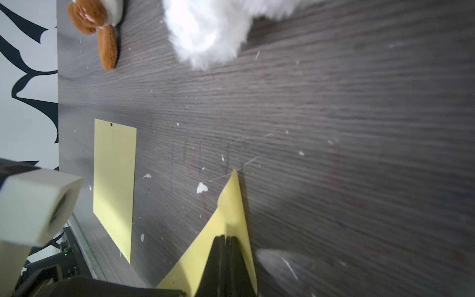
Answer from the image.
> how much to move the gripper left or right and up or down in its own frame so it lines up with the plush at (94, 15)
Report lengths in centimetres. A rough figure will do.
13 centimetres left, 12 centimetres up.
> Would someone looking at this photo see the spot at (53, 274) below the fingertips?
Yes.
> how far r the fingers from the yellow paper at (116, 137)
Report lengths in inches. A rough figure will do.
~7 inches.
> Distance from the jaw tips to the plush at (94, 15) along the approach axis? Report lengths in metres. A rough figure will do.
~0.13 metres.
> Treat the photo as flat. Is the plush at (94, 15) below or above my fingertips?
Above.
